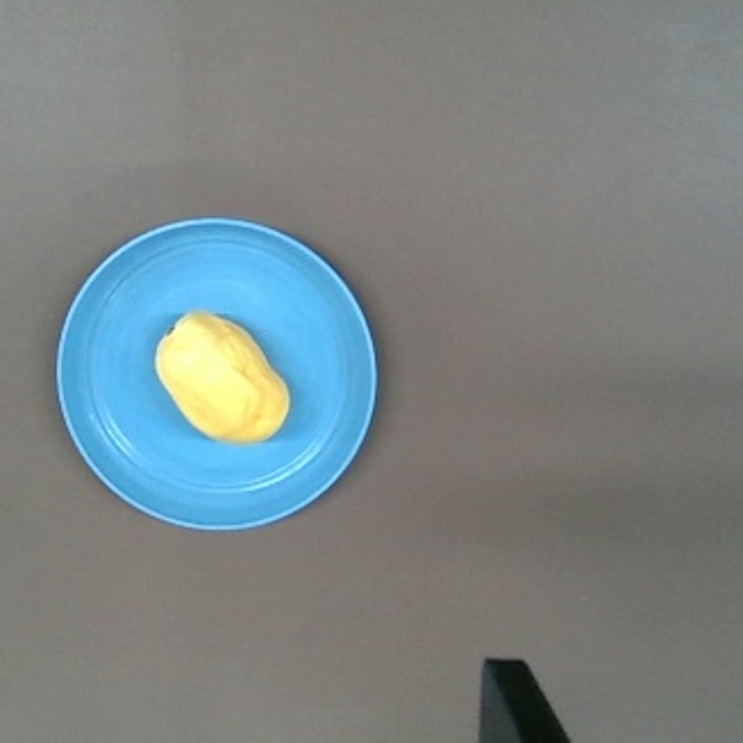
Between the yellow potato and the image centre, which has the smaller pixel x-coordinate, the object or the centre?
the object
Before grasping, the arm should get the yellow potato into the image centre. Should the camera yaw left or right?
left
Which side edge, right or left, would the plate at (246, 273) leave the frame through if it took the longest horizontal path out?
right
